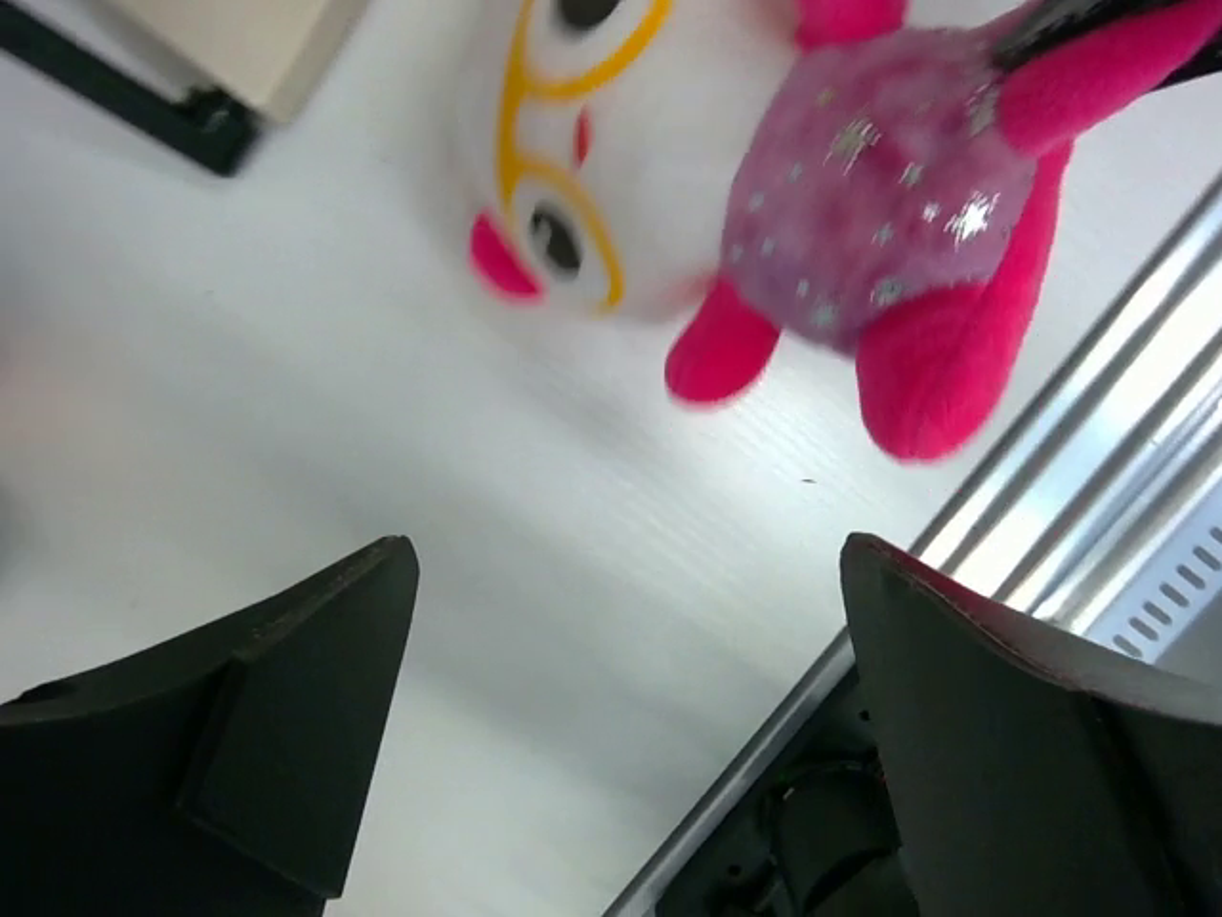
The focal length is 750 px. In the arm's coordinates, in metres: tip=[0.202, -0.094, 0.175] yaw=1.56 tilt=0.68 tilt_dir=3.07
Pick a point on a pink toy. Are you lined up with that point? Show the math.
Pink toy: pixel (888, 201)
Going straight down, the gripper lands at: (611, 430)
Offset right in the picture ≈ 0.064 m
Offset up in the picture ≈ 0.073 m
Picture right, in the arm's axes = (cos(yaw), sin(yaw)) = (cos(1.56), sin(1.56)) = (0.011, 1.000)
Picture up, in the arm's axes = (-sin(yaw), cos(yaw)) = (-1.000, 0.011)
Move = offset right × picture right + offset up × picture up = 0.064 × (0.011, 1.000) + 0.073 × (-1.000, 0.011) = (-0.072, 0.065) m
Goal = tip + move = (0.202, -0.094) + (-0.072, 0.065) = (0.130, -0.029) m
Length of the move = √((-0.072)² + 0.065²) = 0.097 m
Lined up (within 0.02 m)? 0.097 ≥ 0.02, so no
